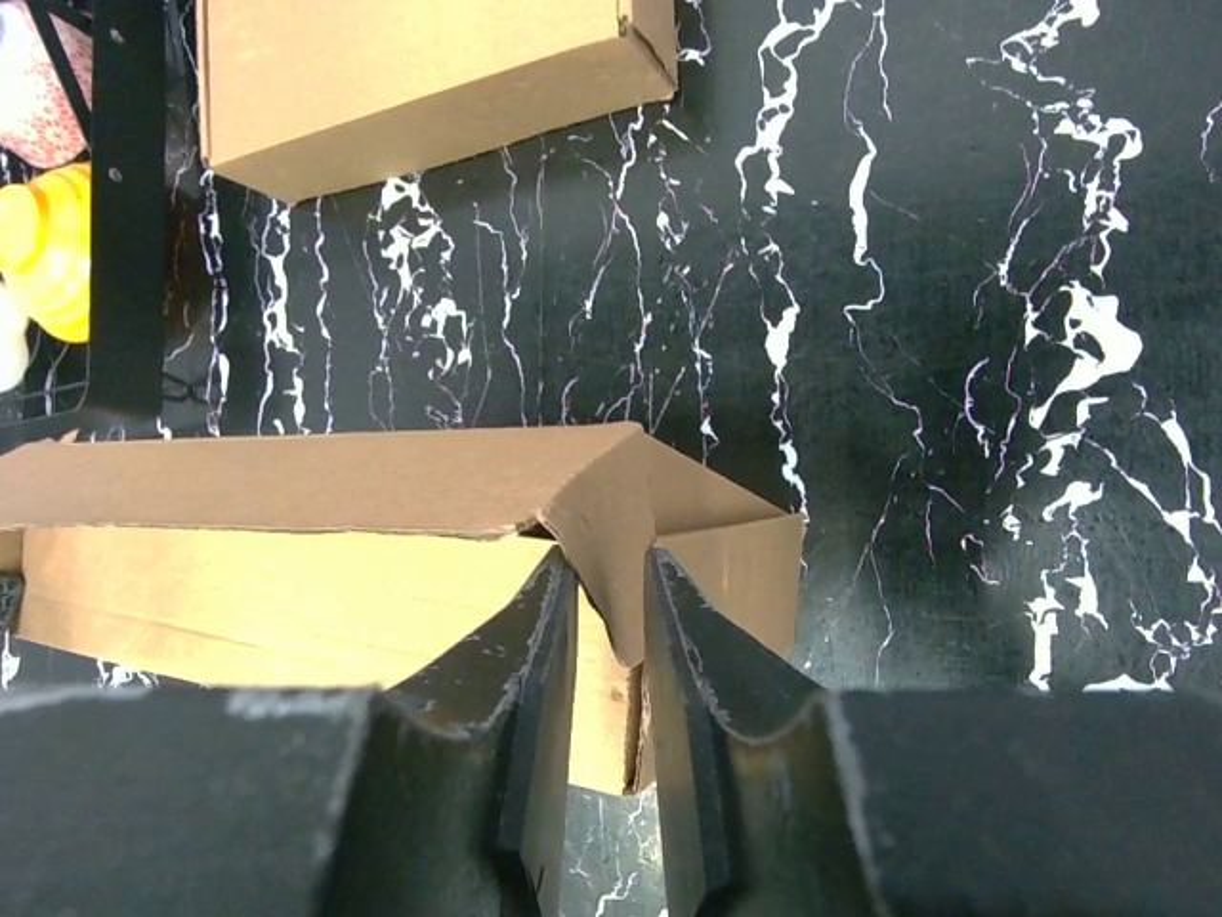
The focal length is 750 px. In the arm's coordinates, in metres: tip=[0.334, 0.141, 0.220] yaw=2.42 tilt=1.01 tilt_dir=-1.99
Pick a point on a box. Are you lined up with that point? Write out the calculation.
Box: pixel (325, 96)
Going straight down, the gripper lands at: (804, 538)
Error right in the picture: about -0.223 m
Error up in the picture: about 0.225 m
Picture right, in the arm's axes = (cos(yaw), sin(yaw)) = (cos(2.42), sin(2.42)) = (-0.751, 0.661)
Picture up, in the arm's axes = (-sin(yaw), cos(yaw)) = (-0.661, -0.751)
Move = error right * picture right + error up * picture up = -0.223 * (-0.751, 0.661) + 0.225 * (-0.661, -0.751) = (0.019, -0.316) m
Goal = tip + move = (0.334, 0.141) + (0.019, -0.316) = (0.353, -0.175) m
Distance to move = sqrt(0.019^2 + (-0.316)^2) = 0.317 m
Lined up (within 0.02 m)? 0.317 >= 0.02, so no
